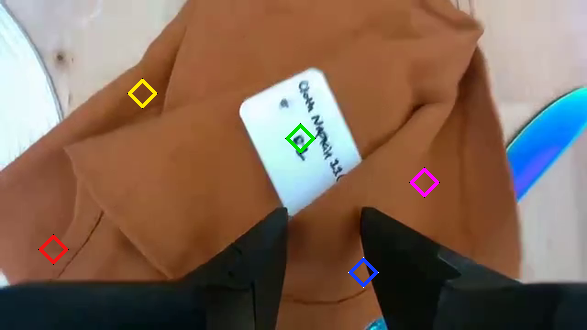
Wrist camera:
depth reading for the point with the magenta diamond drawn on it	127 mm
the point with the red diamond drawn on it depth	119 mm
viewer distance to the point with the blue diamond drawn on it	118 mm
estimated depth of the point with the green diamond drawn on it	116 mm
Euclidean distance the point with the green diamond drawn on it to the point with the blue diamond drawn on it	59 mm
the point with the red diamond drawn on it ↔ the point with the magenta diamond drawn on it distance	155 mm
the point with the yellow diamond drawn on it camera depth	126 mm
